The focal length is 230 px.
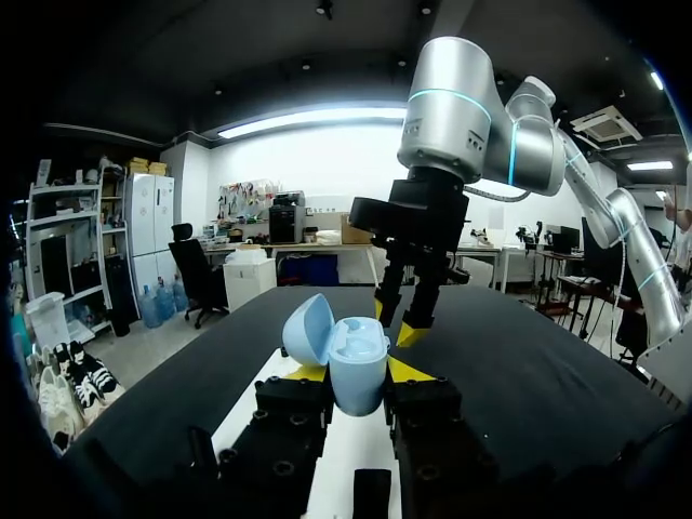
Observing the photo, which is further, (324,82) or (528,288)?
(528,288)

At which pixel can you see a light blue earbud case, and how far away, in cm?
(354, 367), 8.6 cm

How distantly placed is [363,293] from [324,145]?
295.4cm

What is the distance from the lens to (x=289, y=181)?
296.0cm

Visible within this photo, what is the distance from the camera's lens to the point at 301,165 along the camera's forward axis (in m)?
2.915

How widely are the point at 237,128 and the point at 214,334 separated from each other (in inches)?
128.52

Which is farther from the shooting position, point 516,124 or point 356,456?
point 516,124

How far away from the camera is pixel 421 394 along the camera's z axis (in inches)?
2.94

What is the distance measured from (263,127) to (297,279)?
2197mm

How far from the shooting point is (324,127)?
279.8 centimetres

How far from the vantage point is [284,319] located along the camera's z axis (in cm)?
42.8

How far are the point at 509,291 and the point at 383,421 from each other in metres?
3.541

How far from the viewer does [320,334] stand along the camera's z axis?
4.02 inches

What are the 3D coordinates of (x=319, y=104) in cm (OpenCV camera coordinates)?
(-55.2, -219.0, 234.7)

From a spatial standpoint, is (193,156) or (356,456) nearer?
(356,456)

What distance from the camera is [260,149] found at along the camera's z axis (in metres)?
2.903

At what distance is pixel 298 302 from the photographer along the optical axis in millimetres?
537

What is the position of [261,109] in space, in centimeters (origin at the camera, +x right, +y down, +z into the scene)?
(-140.8, -227.4, 235.9)
